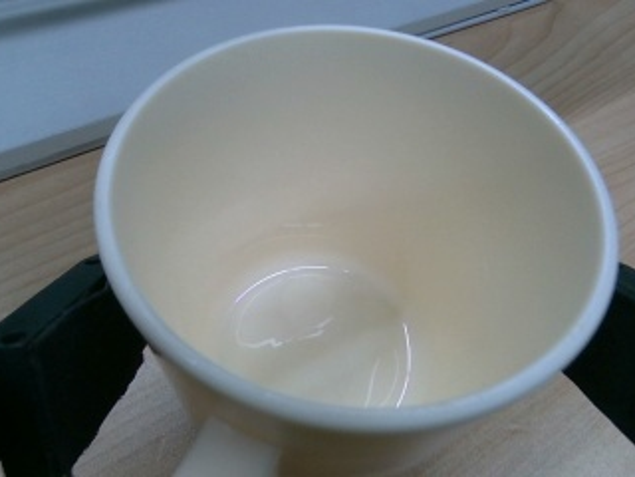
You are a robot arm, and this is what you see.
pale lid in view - NO
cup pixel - <346, 247>
